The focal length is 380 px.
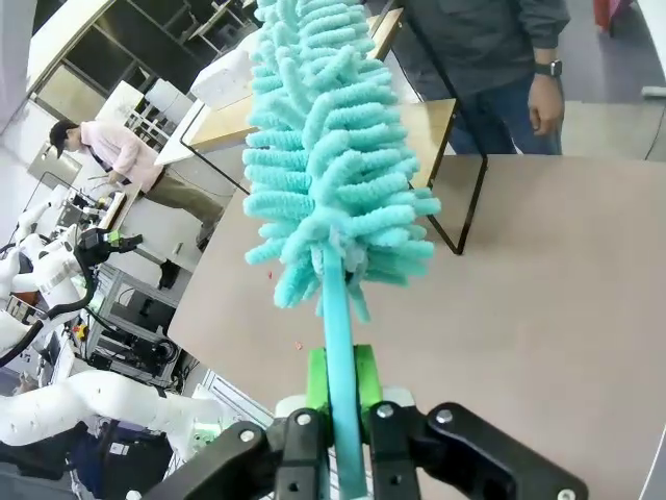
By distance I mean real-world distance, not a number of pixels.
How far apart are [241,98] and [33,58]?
423.9 centimetres

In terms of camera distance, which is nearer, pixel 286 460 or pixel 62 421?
pixel 286 460

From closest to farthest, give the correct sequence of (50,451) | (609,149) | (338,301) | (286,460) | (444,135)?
(286,460) < (338,301) < (444,135) < (609,149) < (50,451)

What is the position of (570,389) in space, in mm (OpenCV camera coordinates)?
(322, 168, 406)

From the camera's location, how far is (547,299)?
48.4 cm

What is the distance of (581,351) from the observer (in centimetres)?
41.7

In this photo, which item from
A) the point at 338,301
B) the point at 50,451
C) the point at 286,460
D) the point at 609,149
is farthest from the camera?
the point at 50,451

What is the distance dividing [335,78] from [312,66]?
0.012 m

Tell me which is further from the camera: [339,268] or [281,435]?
[339,268]

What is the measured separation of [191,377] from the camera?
6.763 ft

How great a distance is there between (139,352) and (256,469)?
86.79 inches

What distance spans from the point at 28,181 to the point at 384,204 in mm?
4568

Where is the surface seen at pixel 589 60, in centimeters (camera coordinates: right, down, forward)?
(120.3, -91.2, 125.0)

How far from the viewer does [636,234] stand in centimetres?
41.1

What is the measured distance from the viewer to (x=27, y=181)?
319.1 centimetres

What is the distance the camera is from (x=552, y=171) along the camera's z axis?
55.9 cm

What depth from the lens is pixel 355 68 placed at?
15.3cm

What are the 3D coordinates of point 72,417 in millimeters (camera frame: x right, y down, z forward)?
(-540, 332, 632)

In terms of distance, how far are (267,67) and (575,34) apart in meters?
2.025

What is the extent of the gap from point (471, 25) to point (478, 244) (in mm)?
405

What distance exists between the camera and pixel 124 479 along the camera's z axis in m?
1.534

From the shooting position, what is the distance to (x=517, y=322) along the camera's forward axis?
504 millimetres

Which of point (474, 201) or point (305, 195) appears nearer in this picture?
point (305, 195)
